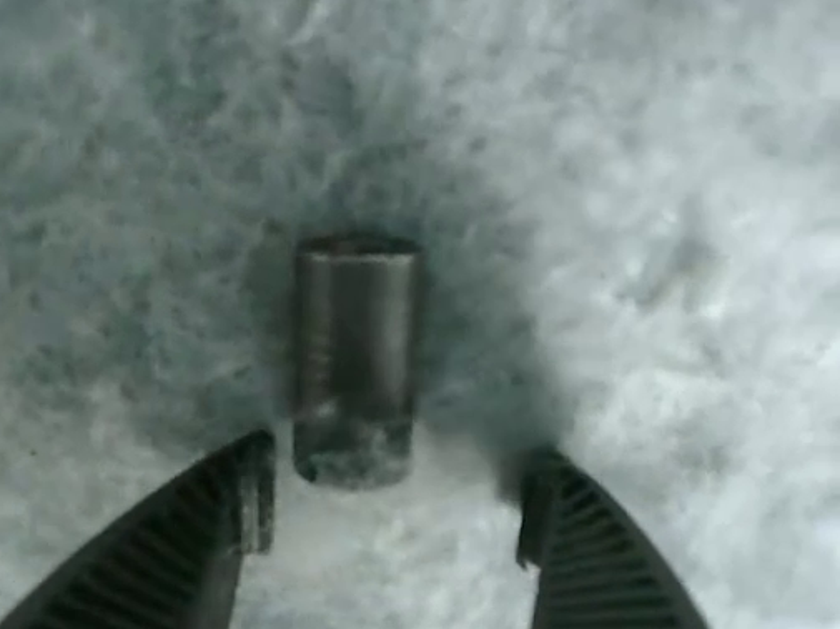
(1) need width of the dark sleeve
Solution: 18 mm.
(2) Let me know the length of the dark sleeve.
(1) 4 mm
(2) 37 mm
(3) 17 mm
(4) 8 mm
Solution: 2
